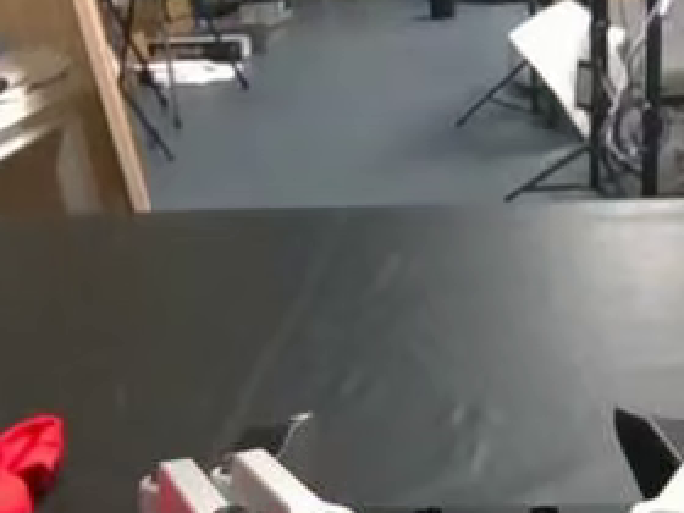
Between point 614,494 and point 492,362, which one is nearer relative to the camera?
point 614,494

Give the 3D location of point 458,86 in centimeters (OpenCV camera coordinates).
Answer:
(58.2, -84.4, 395.6)

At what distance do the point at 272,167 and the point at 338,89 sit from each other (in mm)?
1125

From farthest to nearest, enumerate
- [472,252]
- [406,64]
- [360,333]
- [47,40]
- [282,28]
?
[282,28], [406,64], [47,40], [472,252], [360,333]

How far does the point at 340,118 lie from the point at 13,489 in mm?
3409

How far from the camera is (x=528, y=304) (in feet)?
1.531

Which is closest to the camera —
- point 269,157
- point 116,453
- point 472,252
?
point 116,453

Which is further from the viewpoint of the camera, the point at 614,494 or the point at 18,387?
the point at 18,387

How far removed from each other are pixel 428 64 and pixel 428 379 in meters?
4.142

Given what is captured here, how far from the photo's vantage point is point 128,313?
20.72 inches

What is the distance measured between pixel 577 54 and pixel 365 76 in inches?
55.89

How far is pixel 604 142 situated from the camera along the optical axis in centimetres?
232.8

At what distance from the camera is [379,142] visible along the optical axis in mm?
3320

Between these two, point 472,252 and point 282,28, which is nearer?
point 472,252

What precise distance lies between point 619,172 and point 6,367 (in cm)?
223.9

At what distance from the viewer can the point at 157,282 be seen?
0.560 meters

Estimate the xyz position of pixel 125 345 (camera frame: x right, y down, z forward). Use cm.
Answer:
(-12.5, 5.2, 48.9)

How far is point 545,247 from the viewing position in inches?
20.73

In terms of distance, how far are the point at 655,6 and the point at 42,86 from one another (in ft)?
4.838

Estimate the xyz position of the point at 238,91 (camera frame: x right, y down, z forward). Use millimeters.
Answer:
(-540, -876, 4341)

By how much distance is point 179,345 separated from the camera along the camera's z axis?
481 mm

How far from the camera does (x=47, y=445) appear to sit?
0.382m

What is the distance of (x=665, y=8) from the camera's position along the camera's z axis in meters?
1.926
